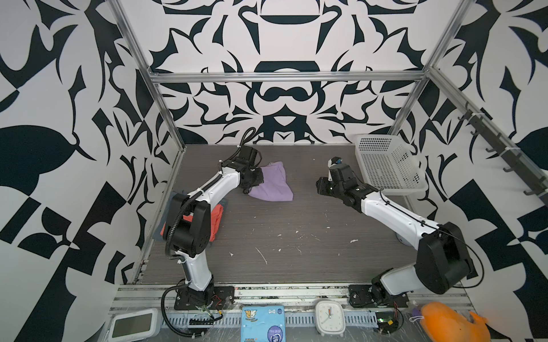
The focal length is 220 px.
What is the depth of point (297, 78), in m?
0.971
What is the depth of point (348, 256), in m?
0.845
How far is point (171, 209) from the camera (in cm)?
50.0
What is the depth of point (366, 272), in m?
0.816
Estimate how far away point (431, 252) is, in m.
0.425
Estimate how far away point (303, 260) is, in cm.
83.6
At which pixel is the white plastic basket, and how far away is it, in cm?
(388, 166), 113.9 cm
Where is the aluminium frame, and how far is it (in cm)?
(427, 75), 91.4 cm
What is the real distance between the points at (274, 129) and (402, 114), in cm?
66.2
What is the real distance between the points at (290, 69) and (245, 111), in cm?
31.6
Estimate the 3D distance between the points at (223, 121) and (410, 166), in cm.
96.3
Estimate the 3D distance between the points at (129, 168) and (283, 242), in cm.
68.0
